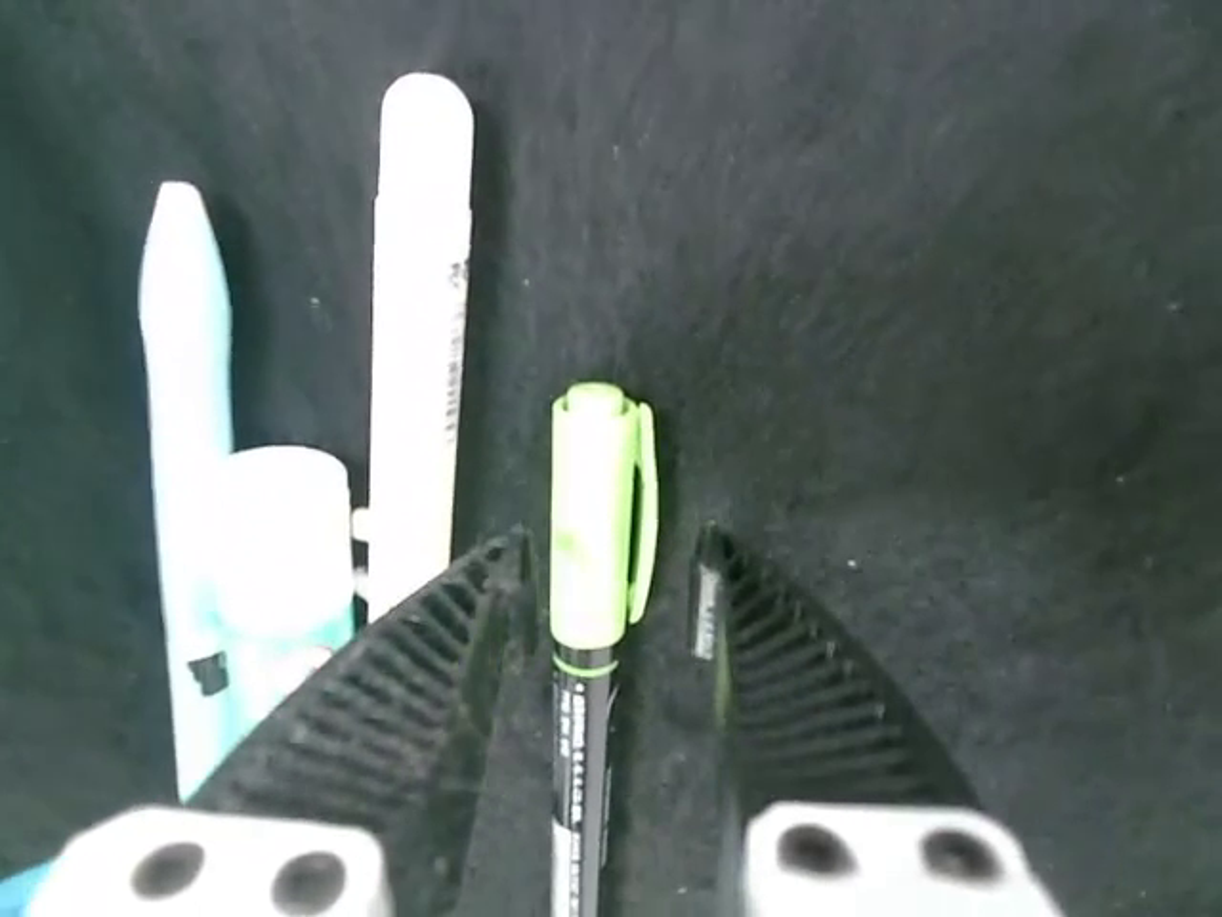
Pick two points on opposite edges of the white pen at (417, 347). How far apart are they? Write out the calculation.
Physical span ≈ 1.3 cm
Endpoints: (373, 346), (463, 350)
Span in the image = √((463 - 373)² + (350 - 346)²) = 90 px
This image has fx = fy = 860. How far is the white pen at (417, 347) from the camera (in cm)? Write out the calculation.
Depth = focal length × physical span / span in the image = 860 × 1.3 / 90 = 12.4 cm
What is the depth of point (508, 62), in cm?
11.4
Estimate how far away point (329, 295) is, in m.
0.128
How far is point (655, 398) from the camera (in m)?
0.132
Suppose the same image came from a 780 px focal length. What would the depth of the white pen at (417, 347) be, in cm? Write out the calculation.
Depth = focal length × physical span / span in the image = 780 × 1.3 / 90 = 11.3 cm
